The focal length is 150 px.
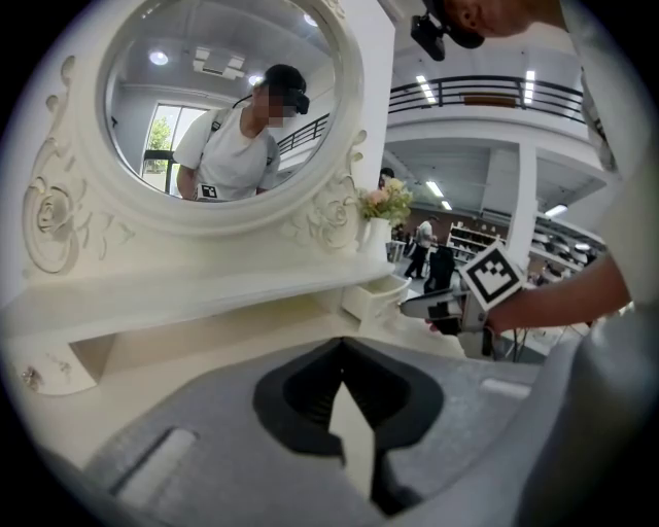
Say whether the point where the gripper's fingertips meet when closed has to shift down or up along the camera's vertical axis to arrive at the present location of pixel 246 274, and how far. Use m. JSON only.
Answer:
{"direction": "up", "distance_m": 0.034}

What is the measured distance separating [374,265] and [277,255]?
222mm

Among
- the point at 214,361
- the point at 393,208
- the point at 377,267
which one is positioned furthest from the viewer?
the point at 393,208

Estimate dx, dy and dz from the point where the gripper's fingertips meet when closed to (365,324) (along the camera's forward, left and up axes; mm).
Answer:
(140, -43, -55)

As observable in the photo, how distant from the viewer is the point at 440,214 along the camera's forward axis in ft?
13.867

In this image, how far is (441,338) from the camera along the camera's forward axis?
0.837 feet

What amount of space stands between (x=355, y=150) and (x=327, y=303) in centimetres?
35.4

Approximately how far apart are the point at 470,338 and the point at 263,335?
300 millimetres

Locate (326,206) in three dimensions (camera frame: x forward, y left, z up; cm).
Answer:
(31.9, 1.8, 11.7)

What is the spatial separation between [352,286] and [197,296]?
0.734ft

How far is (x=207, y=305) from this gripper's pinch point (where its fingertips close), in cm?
13.6

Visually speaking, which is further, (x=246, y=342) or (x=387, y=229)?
(x=387, y=229)

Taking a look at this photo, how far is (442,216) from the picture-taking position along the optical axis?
4.205m

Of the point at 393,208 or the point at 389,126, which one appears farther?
the point at 389,126

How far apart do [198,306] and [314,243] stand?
24.0 cm

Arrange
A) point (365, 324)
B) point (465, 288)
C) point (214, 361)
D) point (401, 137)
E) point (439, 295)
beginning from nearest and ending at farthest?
point (214, 361)
point (465, 288)
point (439, 295)
point (365, 324)
point (401, 137)

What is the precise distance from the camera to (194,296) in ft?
0.425

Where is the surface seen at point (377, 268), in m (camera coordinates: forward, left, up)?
(0.344, -0.095, -0.016)

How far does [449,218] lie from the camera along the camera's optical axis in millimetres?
4099

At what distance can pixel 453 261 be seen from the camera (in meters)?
1.881

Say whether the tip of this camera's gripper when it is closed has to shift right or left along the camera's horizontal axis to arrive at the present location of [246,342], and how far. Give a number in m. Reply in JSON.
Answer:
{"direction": "left", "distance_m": 0.133}

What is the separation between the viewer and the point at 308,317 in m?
0.270

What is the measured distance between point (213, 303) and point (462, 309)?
0.990ft

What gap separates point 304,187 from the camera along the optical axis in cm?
26.3

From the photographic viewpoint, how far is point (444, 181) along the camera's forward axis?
10.543 feet

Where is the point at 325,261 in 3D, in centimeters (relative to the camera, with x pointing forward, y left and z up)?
(32.7, 2.0, -0.2)
